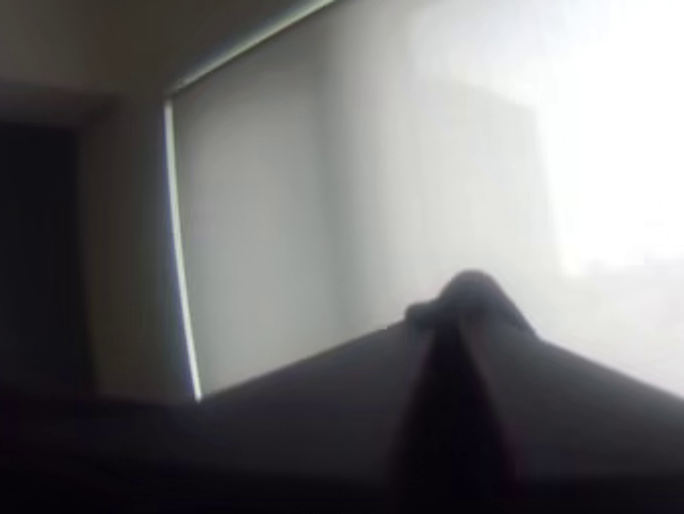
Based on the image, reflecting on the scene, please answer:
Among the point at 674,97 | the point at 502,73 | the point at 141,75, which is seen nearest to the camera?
the point at 674,97

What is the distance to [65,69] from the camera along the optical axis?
158.7cm

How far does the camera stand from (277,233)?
1.276m

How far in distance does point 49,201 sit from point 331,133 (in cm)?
101.4

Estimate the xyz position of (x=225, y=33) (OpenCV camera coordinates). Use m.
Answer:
(-0.243, -0.439, 1.323)

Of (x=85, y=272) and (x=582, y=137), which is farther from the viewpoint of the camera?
(x=85, y=272)

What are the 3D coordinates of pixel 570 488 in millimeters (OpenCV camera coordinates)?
(13, 14, 38)

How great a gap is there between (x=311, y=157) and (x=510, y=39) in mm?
427

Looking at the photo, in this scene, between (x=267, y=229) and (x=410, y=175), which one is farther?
(x=267, y=229)

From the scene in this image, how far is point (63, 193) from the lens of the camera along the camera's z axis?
1.818 meters

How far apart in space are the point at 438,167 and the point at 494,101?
0.449 ft

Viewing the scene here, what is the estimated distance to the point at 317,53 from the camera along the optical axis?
1.171 m

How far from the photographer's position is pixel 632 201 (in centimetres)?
81.9

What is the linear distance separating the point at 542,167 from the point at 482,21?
0.773 ft

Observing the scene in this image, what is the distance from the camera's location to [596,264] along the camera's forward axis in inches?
33.87

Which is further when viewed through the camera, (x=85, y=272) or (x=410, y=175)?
(x=85, y=272)

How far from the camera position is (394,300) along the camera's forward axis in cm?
110.0

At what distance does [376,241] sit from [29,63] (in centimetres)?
102.4

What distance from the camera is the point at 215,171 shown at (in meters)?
1.392

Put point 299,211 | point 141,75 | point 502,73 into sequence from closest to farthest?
point 502,73 < point 299,211 < point 141,75

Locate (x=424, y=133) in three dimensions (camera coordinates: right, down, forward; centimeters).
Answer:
(12.4, -18.7, 103.2)

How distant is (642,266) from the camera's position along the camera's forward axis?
32.21 inches

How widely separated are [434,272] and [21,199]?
49.07 inches
